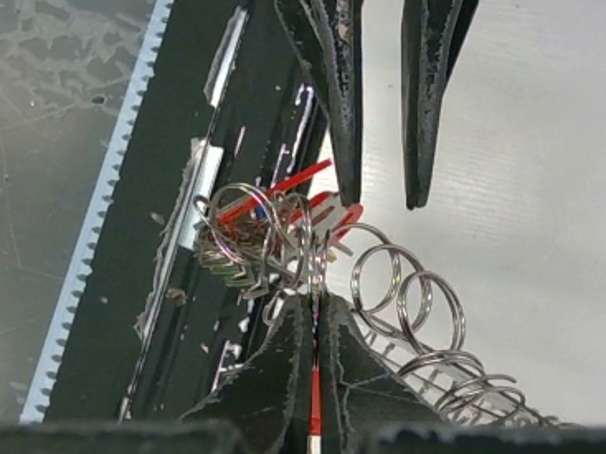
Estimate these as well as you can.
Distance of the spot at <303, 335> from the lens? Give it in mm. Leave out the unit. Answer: 114
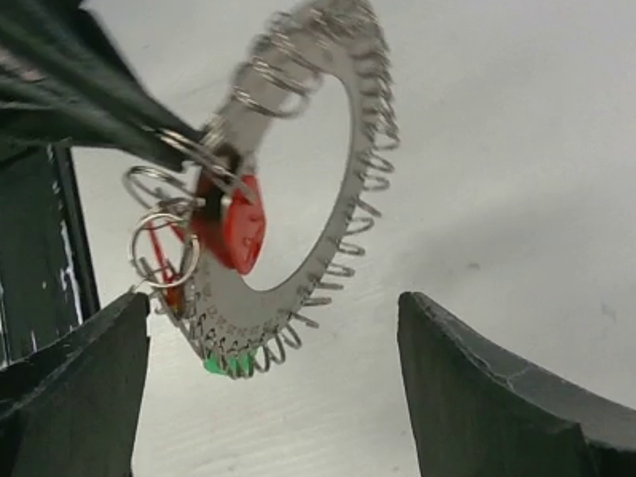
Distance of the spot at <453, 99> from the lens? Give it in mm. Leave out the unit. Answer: 423
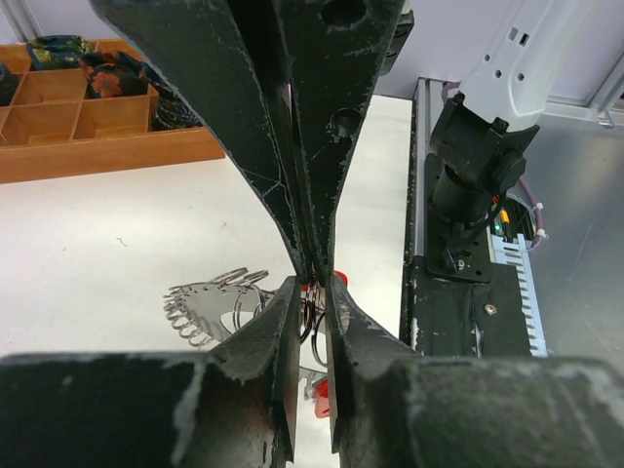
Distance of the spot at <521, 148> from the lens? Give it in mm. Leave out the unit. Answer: 349
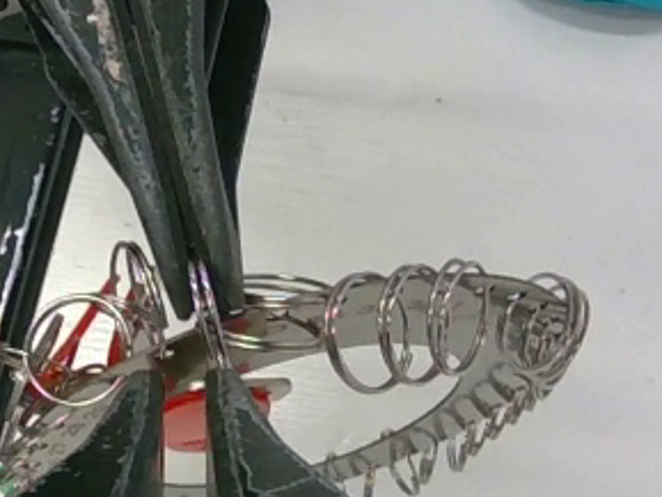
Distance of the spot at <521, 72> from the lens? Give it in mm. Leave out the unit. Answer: 483
